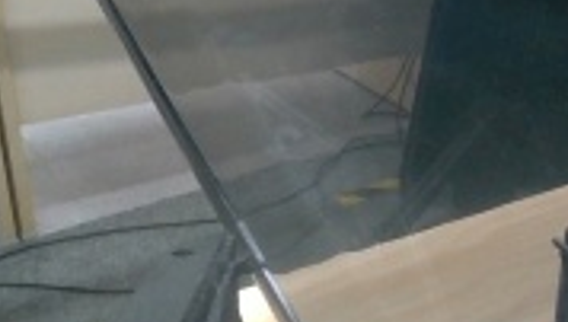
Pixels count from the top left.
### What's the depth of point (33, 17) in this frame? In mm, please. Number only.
1216

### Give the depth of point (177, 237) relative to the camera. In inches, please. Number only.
57.4

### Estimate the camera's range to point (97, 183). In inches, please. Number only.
63.0

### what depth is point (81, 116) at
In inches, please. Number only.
53.0

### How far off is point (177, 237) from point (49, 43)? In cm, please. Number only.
45.2

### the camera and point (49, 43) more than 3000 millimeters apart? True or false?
false

